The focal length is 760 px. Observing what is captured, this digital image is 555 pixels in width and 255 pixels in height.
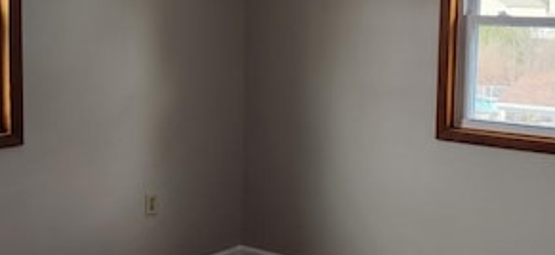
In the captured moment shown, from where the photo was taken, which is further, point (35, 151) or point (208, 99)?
point (208, 99)

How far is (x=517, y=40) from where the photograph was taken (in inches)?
128

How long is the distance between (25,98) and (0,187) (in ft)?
1.20

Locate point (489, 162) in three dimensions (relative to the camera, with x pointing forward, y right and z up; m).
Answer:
(3.34, 0.95, -0.16)

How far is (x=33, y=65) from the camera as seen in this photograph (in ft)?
10.5

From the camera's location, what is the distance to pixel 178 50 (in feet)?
12.4

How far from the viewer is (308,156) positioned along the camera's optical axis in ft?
13.0

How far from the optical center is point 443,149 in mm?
3477

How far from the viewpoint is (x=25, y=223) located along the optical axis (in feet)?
10.7

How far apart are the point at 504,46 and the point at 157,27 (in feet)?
5.34

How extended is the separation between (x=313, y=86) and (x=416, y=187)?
2.47 ft

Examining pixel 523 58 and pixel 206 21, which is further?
pixel 206 21

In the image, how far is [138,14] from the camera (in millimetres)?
3573

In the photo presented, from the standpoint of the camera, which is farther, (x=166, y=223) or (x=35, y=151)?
(x=166, y=223)

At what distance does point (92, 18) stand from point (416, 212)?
68.0 inches

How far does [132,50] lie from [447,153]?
1.53m

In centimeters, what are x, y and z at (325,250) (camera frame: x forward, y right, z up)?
(397, 25, -64)

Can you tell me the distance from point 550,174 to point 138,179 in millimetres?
1894

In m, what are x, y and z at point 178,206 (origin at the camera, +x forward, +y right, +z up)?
(3.91, -0.49, -0.39)

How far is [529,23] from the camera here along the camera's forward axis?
10.5 ft

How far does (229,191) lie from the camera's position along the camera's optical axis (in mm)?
4184
